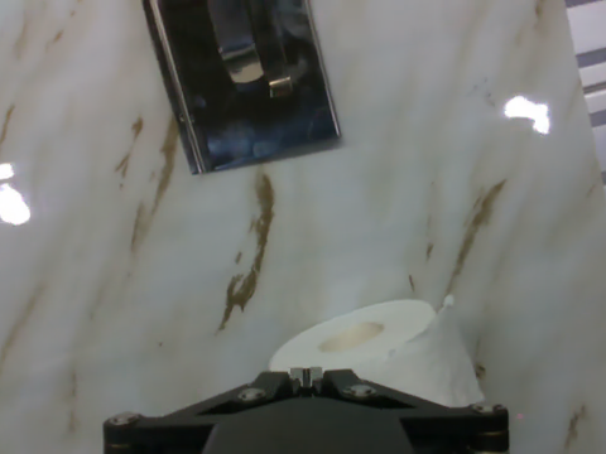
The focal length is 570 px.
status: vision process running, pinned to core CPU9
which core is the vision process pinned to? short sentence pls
The vision process is pinned to CPU9.
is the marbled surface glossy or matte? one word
Glossy
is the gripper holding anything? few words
nothing that I can see
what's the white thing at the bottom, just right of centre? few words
a roll of white paper
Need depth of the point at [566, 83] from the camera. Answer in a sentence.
The range from the camera to the point at [566, 83] is 14.5 inches.
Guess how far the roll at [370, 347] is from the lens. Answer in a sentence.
The photo places the roll at [370, 347] at a depth of 12.1 inches.
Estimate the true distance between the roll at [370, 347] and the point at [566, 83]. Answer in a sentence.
The distance separating the roll at [370, 347] and the point at [566, 83] is roughly 8.5 inches.
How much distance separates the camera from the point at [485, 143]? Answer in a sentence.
The point at [485, 143] lies at roughly 14.7 inches from the camera.
